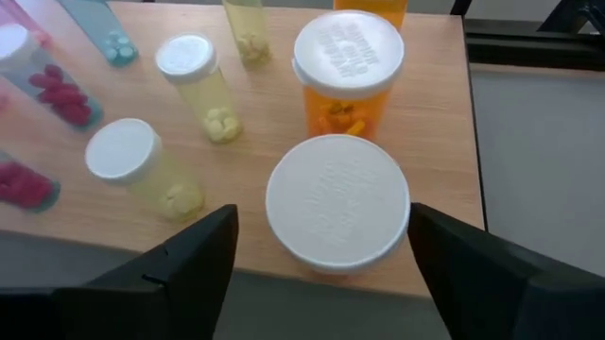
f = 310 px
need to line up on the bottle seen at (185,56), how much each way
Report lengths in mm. left by 60 mm, then up by 55 mm
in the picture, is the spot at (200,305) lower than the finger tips yes
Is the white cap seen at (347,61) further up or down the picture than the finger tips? up
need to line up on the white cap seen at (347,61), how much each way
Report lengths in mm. right by 7 mm, then up by 53 mm
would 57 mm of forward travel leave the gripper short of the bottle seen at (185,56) no
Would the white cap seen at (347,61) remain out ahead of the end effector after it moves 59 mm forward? no
